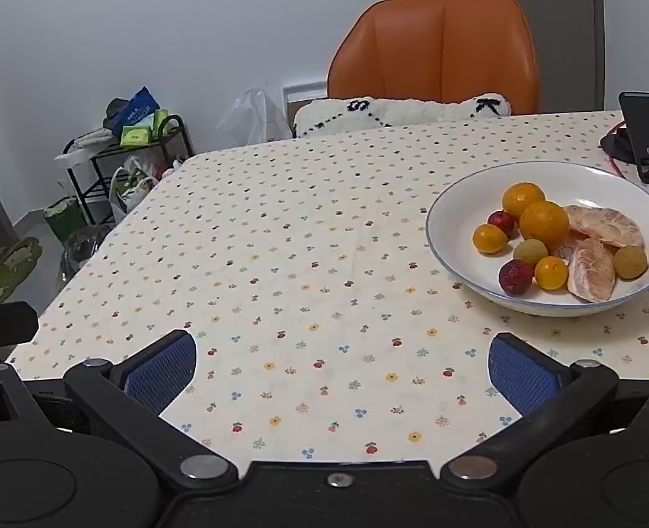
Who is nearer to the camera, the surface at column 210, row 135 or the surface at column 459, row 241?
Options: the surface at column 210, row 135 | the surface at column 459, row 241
the surface at column 459, row 241
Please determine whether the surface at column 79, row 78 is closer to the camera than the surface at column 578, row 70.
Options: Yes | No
No
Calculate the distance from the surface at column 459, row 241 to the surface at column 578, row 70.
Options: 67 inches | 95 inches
67 inches
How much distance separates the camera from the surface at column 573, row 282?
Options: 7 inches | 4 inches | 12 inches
12 inches
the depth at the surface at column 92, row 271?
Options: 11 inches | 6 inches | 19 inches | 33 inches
19 inches
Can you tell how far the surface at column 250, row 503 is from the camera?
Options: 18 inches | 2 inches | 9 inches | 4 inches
2 inches
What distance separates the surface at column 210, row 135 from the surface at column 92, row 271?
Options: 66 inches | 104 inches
66 inches
